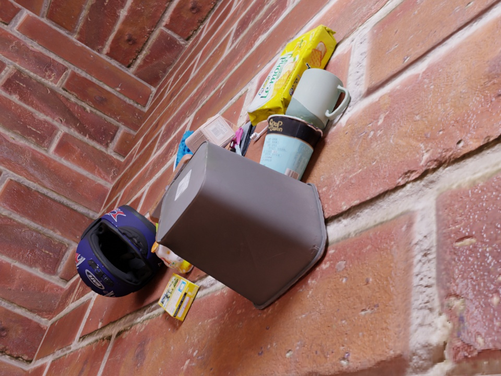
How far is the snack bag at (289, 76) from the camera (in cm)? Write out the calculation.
Opposite edges: (330, 29), (250, 121)
Actual size ≈ 28.4 cm
Apparent size = √((330 - 250)² + (121 - 29)²) = 122 px
Focal length ≈ 480 px
Depth = focal length · actual size / apparent size = 480 · 28.4 / 122 = 111.7 cm
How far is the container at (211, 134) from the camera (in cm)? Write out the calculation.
Opposite edges: (192, 153), (230, 122)
Actual size ≈ 13.4 cm
Apparent size = √((230 - 192)² + (153 - 122)²) = 49 px
Depth = focal length · actual size / apparent size = 480 · 13.4 / 49 = 131.3 cm
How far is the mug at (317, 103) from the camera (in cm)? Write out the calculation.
Opposite edges: (332, 73), (310, 124)
Actual size ≈ 10.7 cm
Apparent size = √((332 - 310)² + (124 - 73)²) = 56 px
Depth = focal length · actual size / apparent size = 480 · 10.7 / 56 = 91.7 cm
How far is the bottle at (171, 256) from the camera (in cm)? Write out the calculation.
Opposite edges: (152, 246), (190, 271)
Actual size ≈ 11.3 cm
Apparent size = √((190 - 152)² + (271 - 246)²) = 45 px
Depth = focal length · actual size / apparent size = 480 · 11.3 / 45 = 120.5 cm
